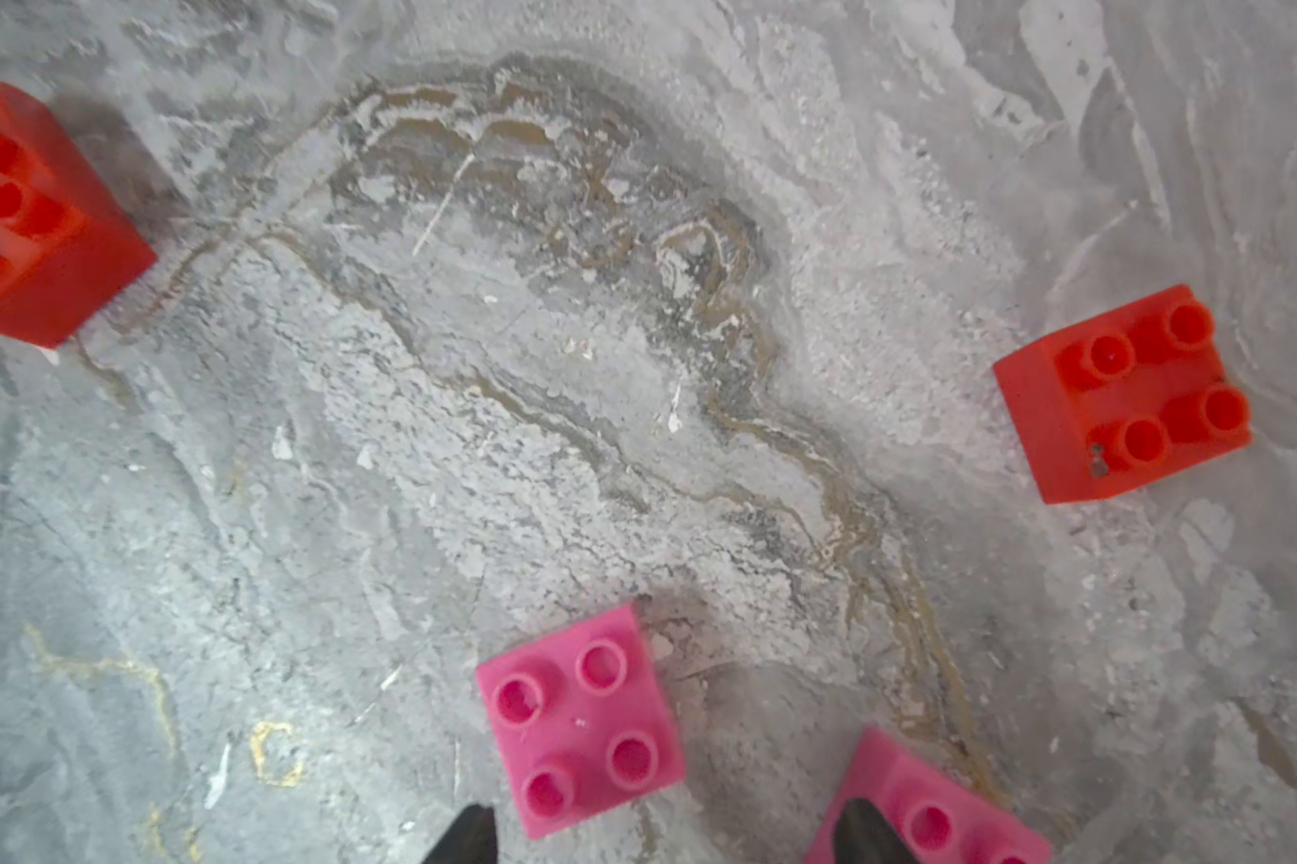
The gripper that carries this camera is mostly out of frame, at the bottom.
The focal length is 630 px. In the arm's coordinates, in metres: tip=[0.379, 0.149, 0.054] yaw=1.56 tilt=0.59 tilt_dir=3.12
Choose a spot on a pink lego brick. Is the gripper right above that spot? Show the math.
Pink lego brick: at (579, 710)
Where the gripper would land: (675, 787)
Error right in the image ≈ -0.018 m
Error up in the image ≈ 0.013 m
Image right, in the arm's axes = (cos(yaw), sin(yaw)) = (cos(1.56), sin(1.56)) = (0.011, 1.000)
Image up, in the arm's axes = (-sin(yaw), cos(yaw)) = (-1.000, 0.011)
Move = error right × image right + error up × image up = -0.018 × (0.011, 1.000) + 0.013 × (-1.000, 0.011) = (-0.013, -0.018) m
New position = tip + move = (0.379, 0.149) + (-0.013, -0.018) = (0.366, 0.131) m
Distance to move = √((-0.013)² + (-0.018)²) = 0.022 m
Lined up (within 0.02 m)? 0.022 ≥ 0.02, so no
